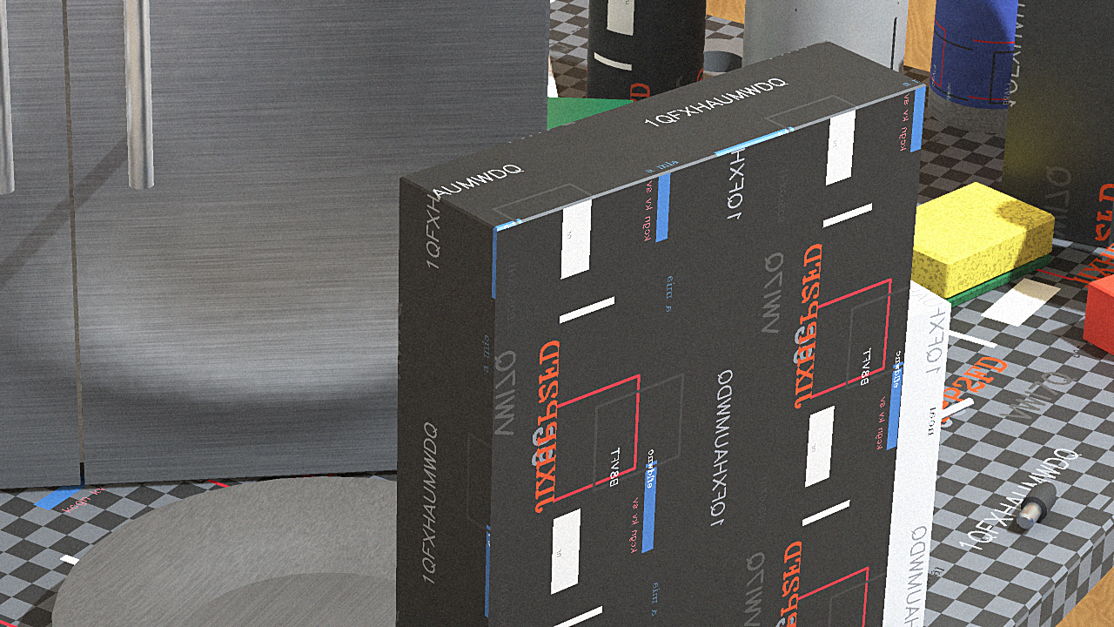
In this picture, how far from the camera is the plug seen at [1036, 504]? Write numbers in words.

one hundred sixty-four centimetres

At what distance from the camera does the sponge seen at [977, 242] appear? Write numbers in words.

one hundred eighty-four centimetres

Say whether the spot at [392, 535] is located less than 360 centimetres from the camera that shot this. Return a boolean.

true

Report the depth value at the spot at [270, 203]. Write numbers in words.

one hundred fifty-nine centimetres

Which is nearest the camera out of the spot at [552, 114] and the spot at [916, 591]?

the spot at [916, 591]

Quick one: the spot at [90, 340] or the spot at [583, 568], which is farther out from the camera?

the spot at [90, 340]

How far is the spot at [90, 340] located from the sponge seen at [977, 242]? Write numbers in words.

forty-nine centimetres

Work out how far the spot at [778, 490] is from the camera's viewpoint. Write numbers in words.

one hundred forty centimetres

